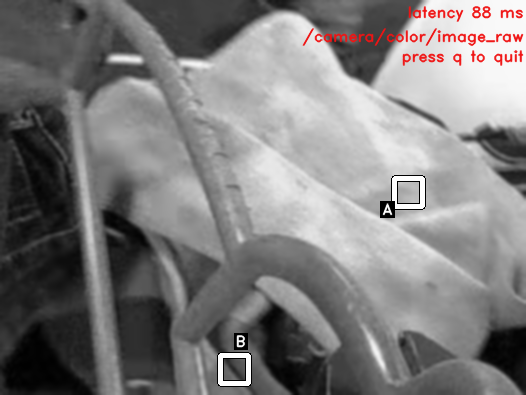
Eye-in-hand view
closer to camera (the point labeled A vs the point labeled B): the point labeled B
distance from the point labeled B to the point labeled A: 5.4 inches
